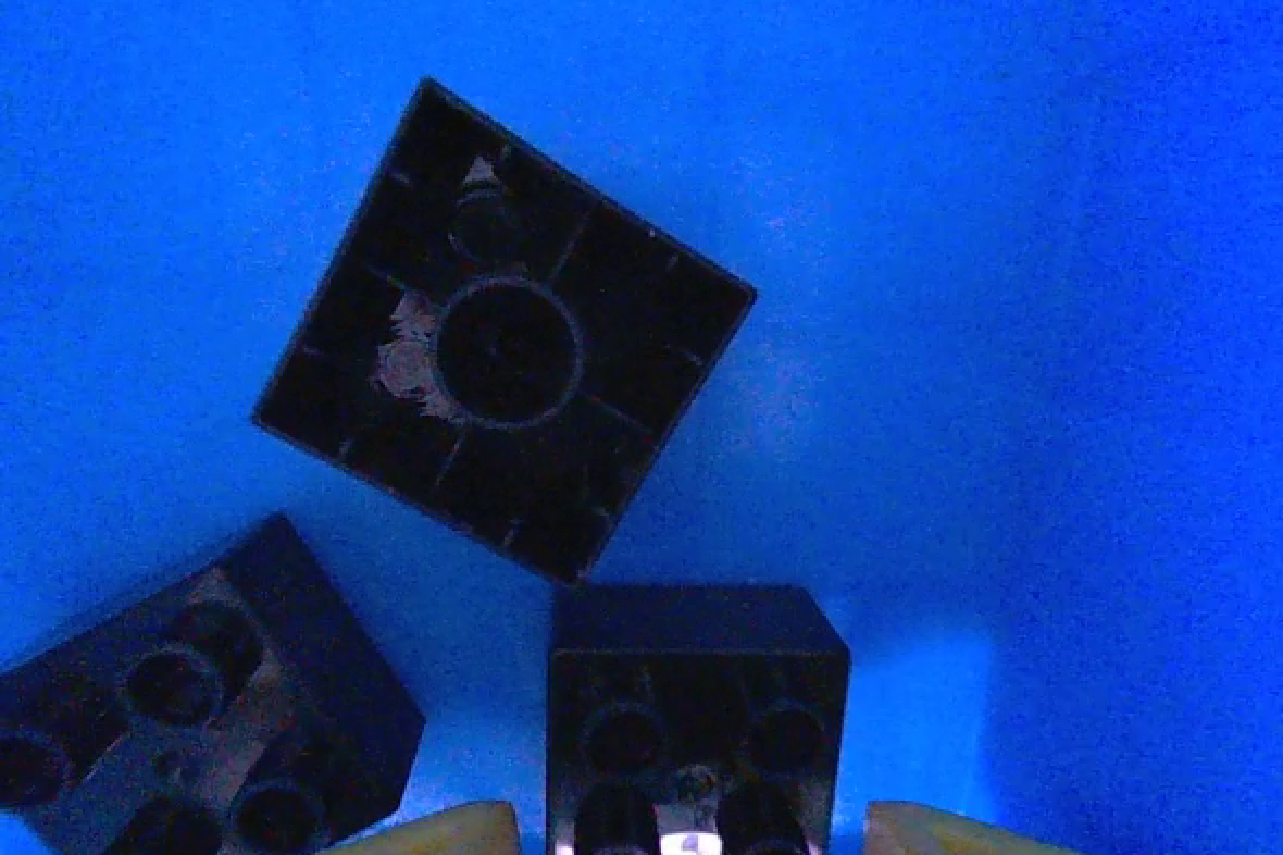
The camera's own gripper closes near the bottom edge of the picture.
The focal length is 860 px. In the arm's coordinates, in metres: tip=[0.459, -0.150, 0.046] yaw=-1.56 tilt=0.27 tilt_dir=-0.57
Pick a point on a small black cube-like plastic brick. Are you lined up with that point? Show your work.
Small black cube-like plastic brick: at (696, 738)
Where the gripper would land: (689, 843)
Error right in the picture ≈ 0.001 m
Error up in the picture ≈ 0.012 m
Picture right, in the arm's axes = (cos(yaw), sin(yaw)) = (cos(-1.56), sin(-1.56)) = (0.011, -1.000)
Picture up, in the arm's axes = (-sin(yaw), cos(yaw)) = (1.000, 0.011)
Move = error right * picture right + error up * picture up = 0.001 * (0.011, -1.000) + 0.012 * (1.000, 0.011) = (0.012, -0.001) m
New position = tip + move = (0.459, -0.150) + (0.012, -0.001) = (0.471, -0.151) m
Distance to move = sqrt(0.012^2 + (-0.001)^2) = 0.012 m
Lined up (within 0.02 m)? 0.012 < 0.02, so yes
